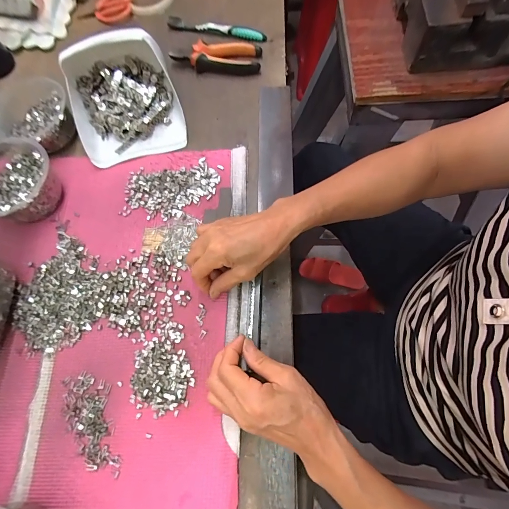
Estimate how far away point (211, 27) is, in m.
0.53
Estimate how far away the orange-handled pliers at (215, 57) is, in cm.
50.3
